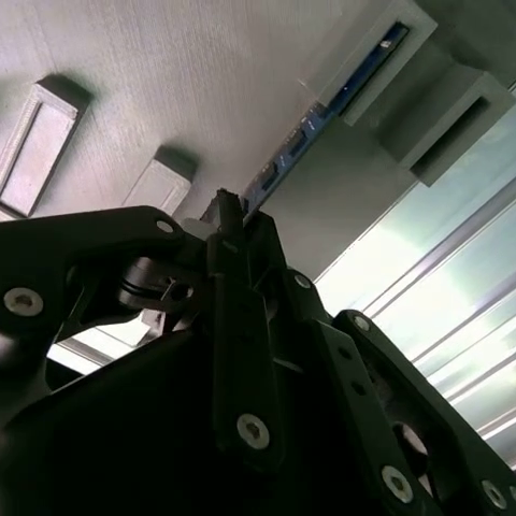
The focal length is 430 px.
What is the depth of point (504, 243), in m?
0.187
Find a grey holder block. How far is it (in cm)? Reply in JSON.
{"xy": [54, 108], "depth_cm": 14.6}
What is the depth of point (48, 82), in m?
0.149
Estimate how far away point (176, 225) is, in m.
0.121
